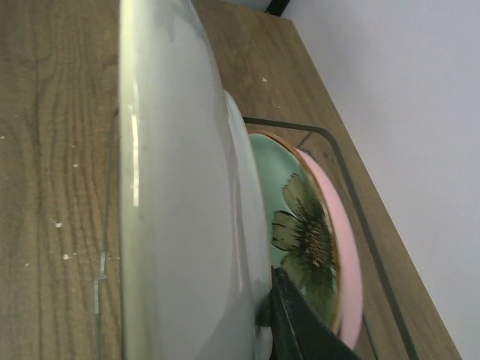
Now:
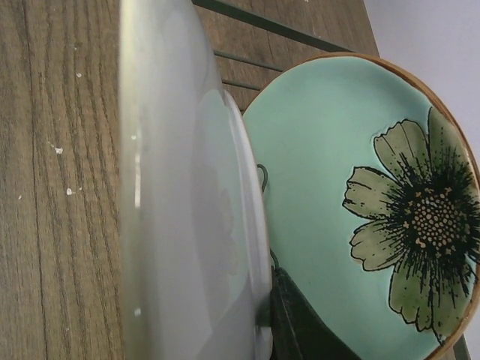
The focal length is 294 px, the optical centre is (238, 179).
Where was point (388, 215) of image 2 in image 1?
[297, 246]
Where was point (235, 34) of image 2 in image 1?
hidden
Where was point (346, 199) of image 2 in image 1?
[273, 237]
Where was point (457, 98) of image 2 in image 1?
[406, 142]
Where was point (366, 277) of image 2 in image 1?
hidden
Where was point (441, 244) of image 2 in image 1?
[324, 261]
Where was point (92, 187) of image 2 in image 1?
[85, 252]
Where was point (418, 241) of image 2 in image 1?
[314, 262]
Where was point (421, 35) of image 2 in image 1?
[367, 94]
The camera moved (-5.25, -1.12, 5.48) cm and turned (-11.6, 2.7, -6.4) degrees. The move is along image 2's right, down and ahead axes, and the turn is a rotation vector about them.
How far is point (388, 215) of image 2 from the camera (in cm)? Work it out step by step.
Match in image 1: (297, 246)
Lens distortion: small
Without the rotation = (297, 246) rotated by (11.6, -2.7, 6.4) degrees = (277, 190)
Disparity in x = 277 − 388 = -111 px
Pixels from centre = 277 − 238 = 39 px
Depth = (focal length × move right − pixels from centre × move ahead) / disparity = (294 × (-5.25) − 39 × 5.48) / (-111) = (-1543.5 − 213.72) / (-111) = -1757.22 / (-111) = 15.8 cm
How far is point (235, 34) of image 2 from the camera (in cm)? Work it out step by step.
Match in image 1: hidden, so can't triangulate
Depth by eye ≈ 34.7 cm
